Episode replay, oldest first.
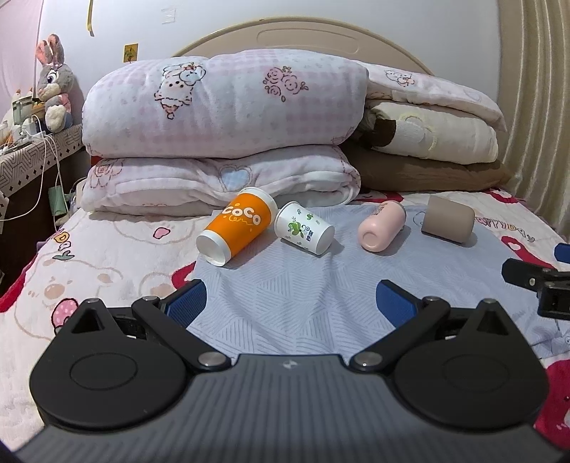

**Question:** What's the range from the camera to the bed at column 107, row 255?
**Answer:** around 40.2 centimeters

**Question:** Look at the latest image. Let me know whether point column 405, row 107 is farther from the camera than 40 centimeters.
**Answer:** yes

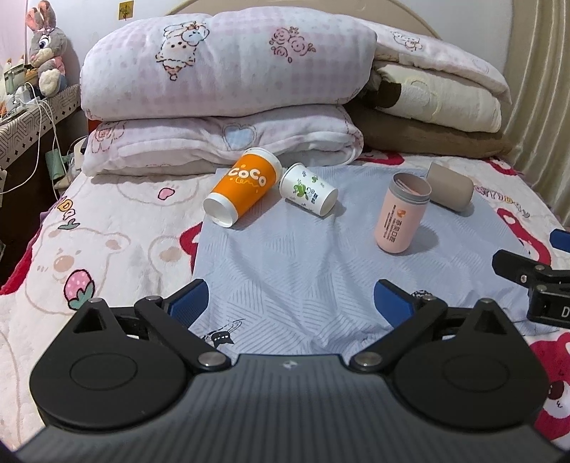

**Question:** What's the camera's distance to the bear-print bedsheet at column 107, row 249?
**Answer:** around 35.9 centimeters

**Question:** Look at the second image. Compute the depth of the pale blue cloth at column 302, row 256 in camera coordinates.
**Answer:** around 37.3 centimeters

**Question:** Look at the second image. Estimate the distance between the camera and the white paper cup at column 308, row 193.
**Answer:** around 41.3 centimeters

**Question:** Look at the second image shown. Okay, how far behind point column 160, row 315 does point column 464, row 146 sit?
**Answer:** around 60.0 centimeters

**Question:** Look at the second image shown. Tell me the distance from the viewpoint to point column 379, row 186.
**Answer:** around 52.3 centimeters

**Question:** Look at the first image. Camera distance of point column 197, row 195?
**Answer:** around 51.8 centimeters

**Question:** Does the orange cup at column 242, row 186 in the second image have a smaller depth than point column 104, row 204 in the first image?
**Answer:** yes

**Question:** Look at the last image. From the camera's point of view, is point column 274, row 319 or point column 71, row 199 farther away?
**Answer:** point column 71, row 199

